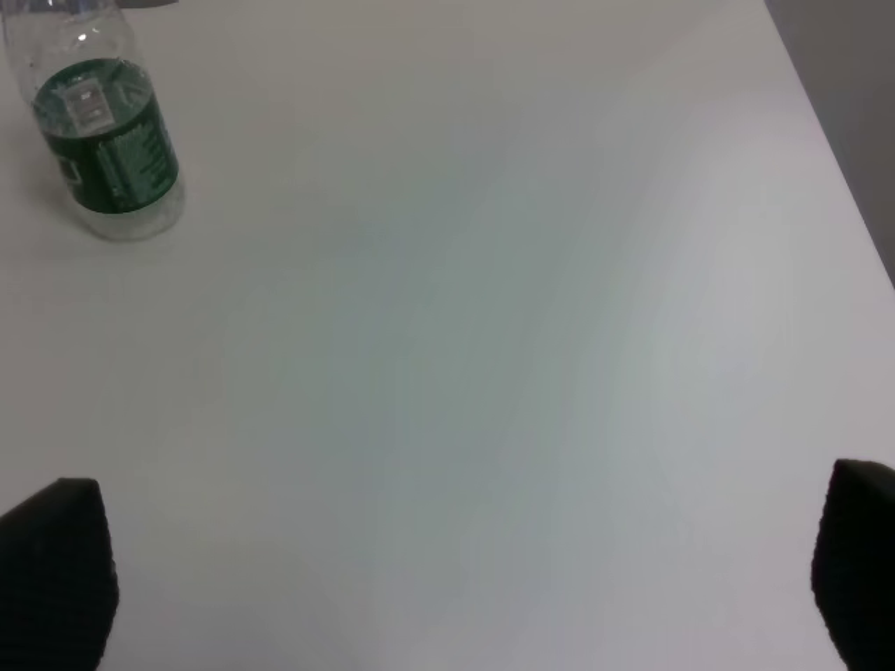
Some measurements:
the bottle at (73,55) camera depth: 359 millimetres.
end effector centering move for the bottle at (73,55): 151 millimetres to the left / 44 millimetres up.
